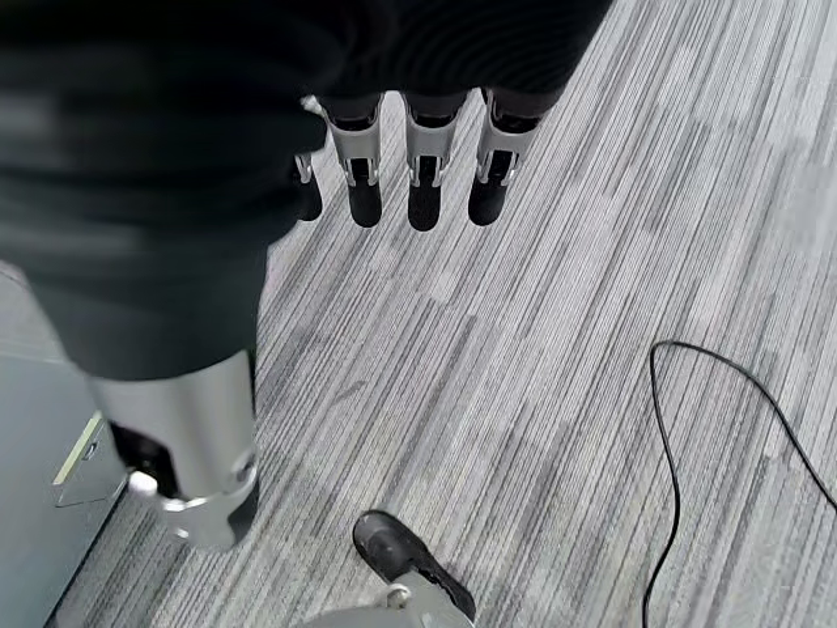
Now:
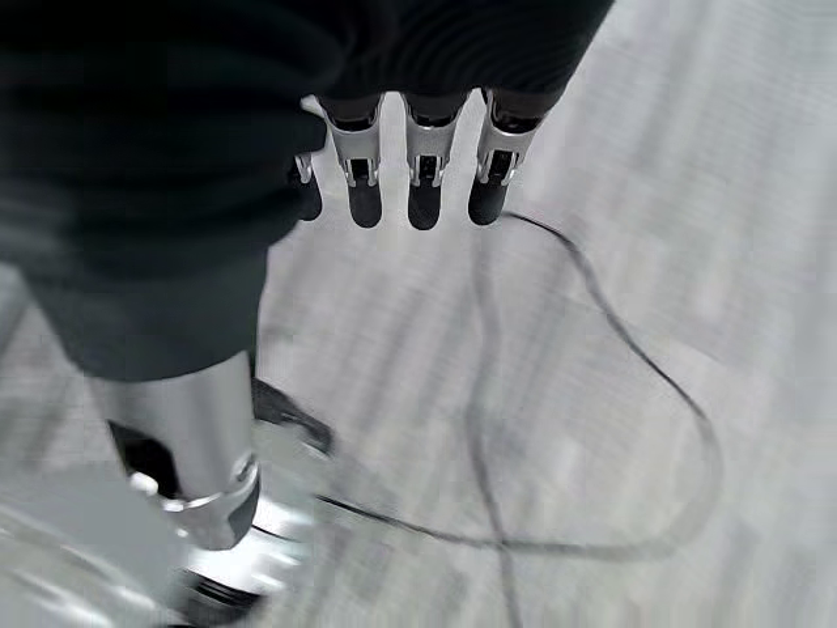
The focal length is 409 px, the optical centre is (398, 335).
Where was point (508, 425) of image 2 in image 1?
[674, 606]
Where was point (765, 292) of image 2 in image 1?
out of view
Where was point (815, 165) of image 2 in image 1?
out of view
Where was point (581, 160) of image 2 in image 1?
[758, 282]
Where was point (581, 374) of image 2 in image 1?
[767, 549]
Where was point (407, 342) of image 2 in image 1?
[549, 485]
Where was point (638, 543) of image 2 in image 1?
out of view
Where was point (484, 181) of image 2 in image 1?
on the gripper
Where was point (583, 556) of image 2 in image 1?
out of view
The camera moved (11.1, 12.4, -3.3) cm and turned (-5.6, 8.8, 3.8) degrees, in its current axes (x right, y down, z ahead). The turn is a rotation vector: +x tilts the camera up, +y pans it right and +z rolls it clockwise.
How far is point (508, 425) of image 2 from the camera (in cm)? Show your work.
Same point in image 1: (674, 606)
Lens distortion: small
With the camera's turn undone = (674, 606) rotated by (5.6, -8.8, -3.8) degrees = (593, 518)
Shift in y = 518 - 425 = 93 px
Pixels from centre = 518 - 335 = 183 px
Depth = (focal length * move down - pixels from centre * move ahead) / shift = (409 * 12.4 - 183 * (-3.3)) / 93 = (5071.6 - (-603.9)) / 93 = 5675.5 / 93 = 61.0 cm
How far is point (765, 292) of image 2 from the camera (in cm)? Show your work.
Same point in image 1: out of view, so can't triangulate
Depth by eye: about 66.3 cm
